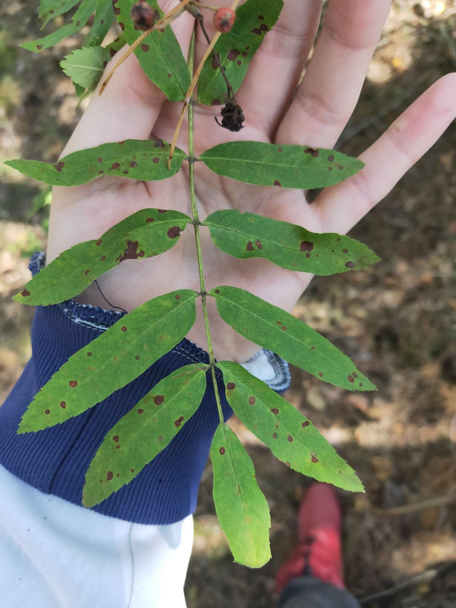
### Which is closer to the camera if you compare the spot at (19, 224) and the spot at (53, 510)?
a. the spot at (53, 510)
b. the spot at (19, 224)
a.

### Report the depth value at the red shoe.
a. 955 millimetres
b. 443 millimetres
a.

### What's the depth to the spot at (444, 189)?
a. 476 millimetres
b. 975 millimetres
b.

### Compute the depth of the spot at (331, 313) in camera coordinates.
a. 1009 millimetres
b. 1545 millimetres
a.

